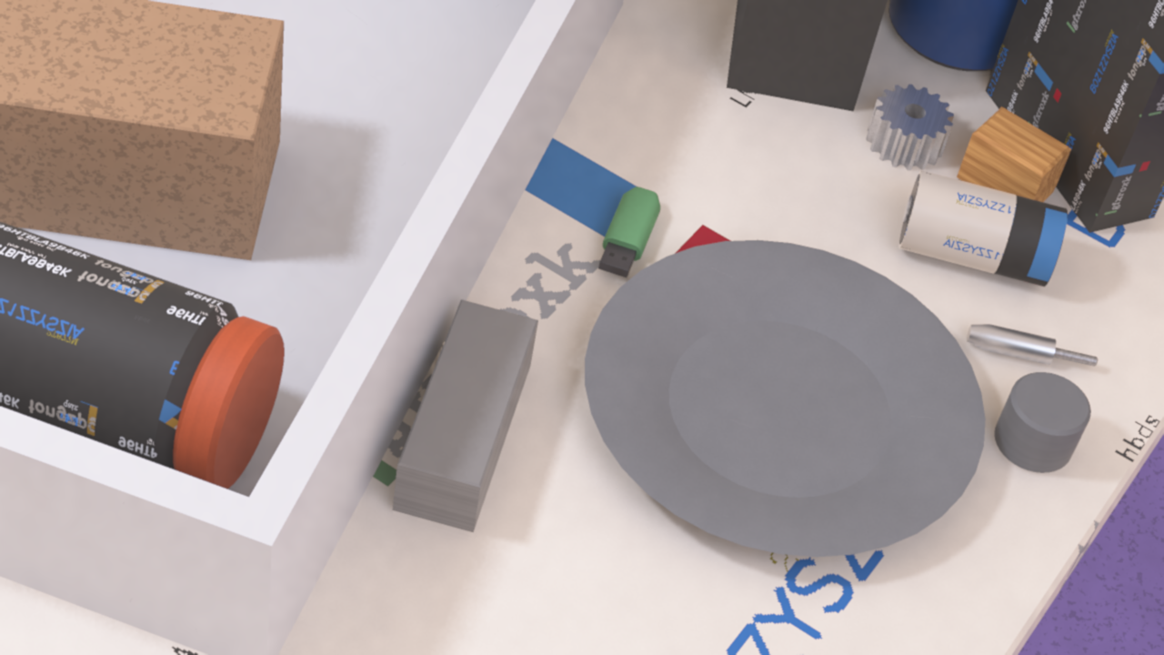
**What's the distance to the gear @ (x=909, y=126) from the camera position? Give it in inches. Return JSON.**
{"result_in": 35.8}

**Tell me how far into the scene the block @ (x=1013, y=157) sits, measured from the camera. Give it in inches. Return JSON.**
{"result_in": 35.1}

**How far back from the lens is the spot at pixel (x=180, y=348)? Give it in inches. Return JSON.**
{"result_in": 28.2}

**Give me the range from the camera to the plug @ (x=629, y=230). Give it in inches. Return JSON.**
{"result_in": 33.9}

